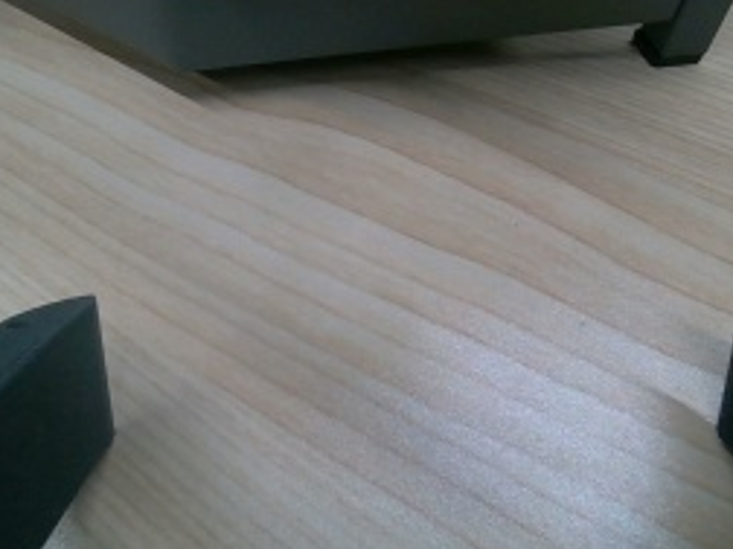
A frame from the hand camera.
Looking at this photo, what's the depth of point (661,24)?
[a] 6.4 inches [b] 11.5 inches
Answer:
[a] 6.4 inches
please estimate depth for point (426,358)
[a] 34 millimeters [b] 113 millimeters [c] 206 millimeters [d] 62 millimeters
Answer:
[b] 113 millimeters
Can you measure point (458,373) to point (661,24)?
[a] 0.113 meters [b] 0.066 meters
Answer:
[a] 0.113 meters
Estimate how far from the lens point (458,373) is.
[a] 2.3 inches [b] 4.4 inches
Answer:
[b] 4.4 inches
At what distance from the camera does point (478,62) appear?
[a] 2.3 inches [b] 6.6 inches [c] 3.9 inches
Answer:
[b] 6.6 inches
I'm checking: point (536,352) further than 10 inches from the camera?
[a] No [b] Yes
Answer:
[a] No
